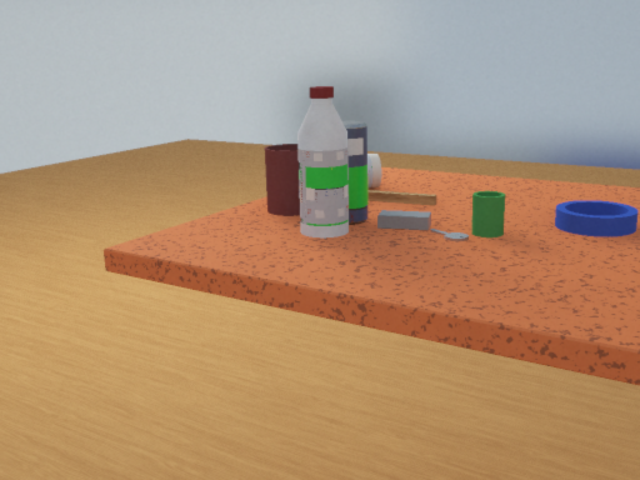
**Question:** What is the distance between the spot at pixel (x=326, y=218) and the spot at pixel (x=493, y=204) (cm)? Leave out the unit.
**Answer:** 20.4

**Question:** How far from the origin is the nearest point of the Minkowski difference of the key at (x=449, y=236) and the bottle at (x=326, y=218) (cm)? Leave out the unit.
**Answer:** 10.5

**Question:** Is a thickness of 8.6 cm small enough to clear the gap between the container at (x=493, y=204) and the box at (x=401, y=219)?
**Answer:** Nope

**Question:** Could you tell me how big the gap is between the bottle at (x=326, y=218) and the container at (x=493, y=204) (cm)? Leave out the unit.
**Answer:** 15.6

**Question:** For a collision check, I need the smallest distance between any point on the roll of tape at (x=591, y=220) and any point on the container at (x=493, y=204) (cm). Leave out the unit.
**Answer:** 7.6

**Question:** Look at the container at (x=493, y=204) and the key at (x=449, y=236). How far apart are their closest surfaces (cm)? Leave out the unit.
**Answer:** 1.2

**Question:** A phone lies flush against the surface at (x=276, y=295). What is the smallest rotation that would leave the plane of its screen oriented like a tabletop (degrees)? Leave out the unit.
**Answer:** 90

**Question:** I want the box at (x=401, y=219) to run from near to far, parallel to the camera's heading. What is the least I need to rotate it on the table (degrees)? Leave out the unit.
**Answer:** 74

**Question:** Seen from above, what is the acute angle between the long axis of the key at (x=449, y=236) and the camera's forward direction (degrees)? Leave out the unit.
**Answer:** 35

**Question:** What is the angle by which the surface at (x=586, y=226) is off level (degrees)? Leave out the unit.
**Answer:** 90

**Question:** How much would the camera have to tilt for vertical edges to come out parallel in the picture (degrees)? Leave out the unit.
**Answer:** 16

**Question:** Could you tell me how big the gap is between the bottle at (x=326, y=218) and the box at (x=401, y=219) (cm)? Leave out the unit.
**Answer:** 3.9

